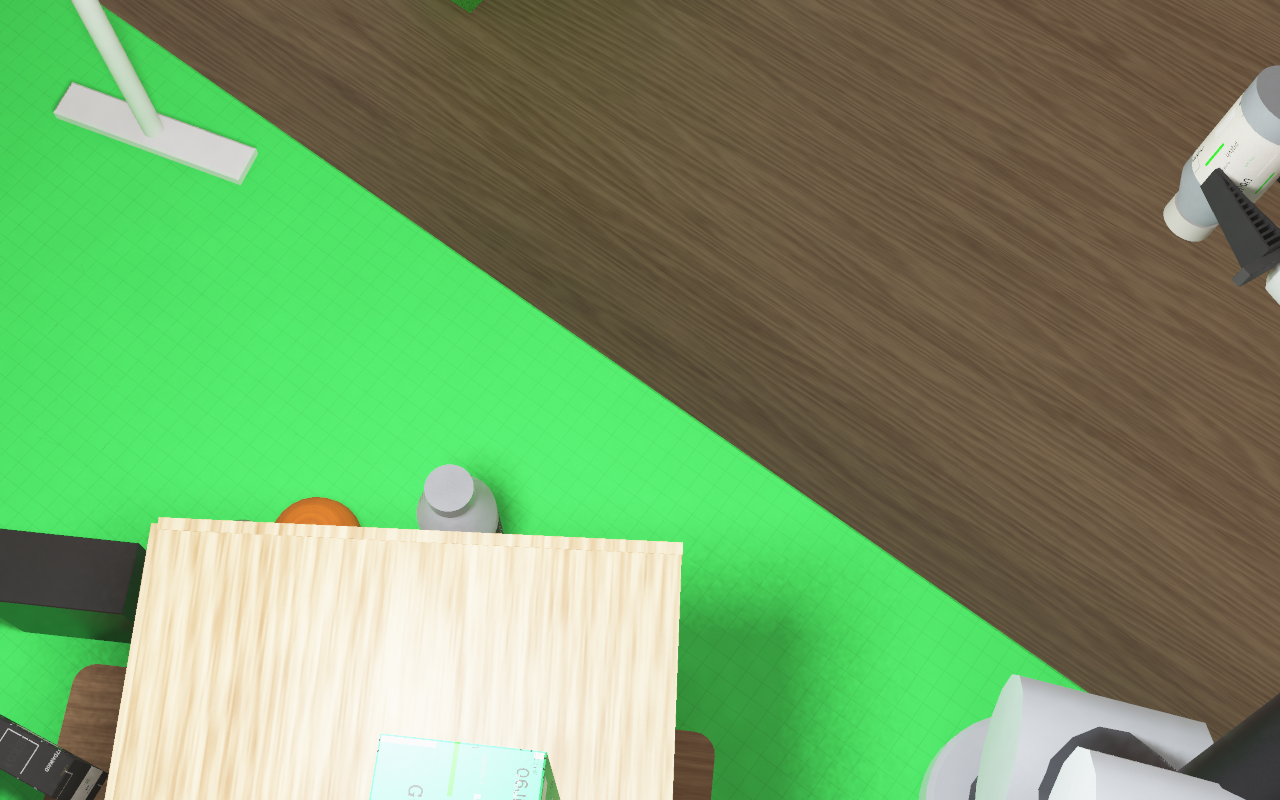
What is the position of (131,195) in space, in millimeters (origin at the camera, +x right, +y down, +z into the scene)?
(-390, -157, 1173)

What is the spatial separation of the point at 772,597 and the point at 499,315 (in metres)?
0.291

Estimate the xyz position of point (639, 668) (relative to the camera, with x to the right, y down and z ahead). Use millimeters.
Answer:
(0, 134, 765)

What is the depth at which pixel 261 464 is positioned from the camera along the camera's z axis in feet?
3.592

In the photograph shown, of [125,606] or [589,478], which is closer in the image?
[125,606]

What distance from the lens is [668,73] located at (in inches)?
82.47

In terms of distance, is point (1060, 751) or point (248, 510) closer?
point (1060, 751)

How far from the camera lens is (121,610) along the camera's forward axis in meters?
0.957

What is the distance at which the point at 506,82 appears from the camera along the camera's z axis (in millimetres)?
2086

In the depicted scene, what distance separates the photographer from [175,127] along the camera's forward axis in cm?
118.1

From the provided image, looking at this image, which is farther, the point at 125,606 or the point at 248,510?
the point at 248,510

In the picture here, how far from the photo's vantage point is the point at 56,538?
0.973m

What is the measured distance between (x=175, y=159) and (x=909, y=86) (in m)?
1.194

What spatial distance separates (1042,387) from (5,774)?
4.378 ft

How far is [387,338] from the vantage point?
113.2 centimetres

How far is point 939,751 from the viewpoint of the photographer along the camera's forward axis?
101.7 centimetres

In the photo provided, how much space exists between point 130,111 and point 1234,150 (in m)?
0.807
